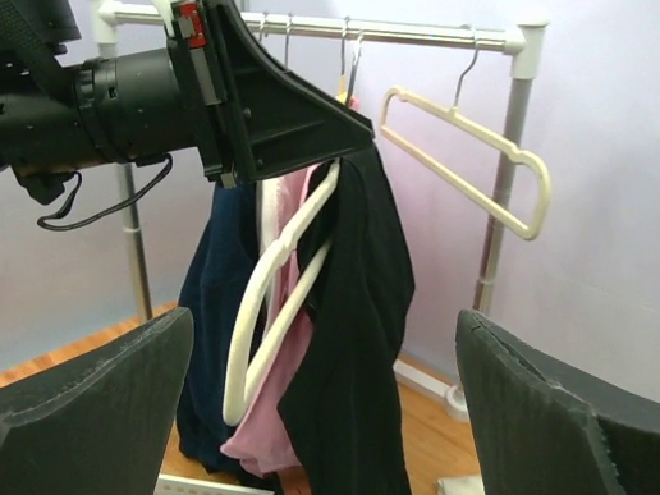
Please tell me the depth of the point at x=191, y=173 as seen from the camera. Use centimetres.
102 centimetres
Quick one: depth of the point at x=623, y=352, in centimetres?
67 centimetres
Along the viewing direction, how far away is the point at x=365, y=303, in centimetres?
41 centimetres
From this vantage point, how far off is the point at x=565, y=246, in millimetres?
685 millimetres
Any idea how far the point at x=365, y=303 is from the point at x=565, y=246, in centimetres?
41 centimetres
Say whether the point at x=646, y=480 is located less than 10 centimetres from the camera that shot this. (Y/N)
Y
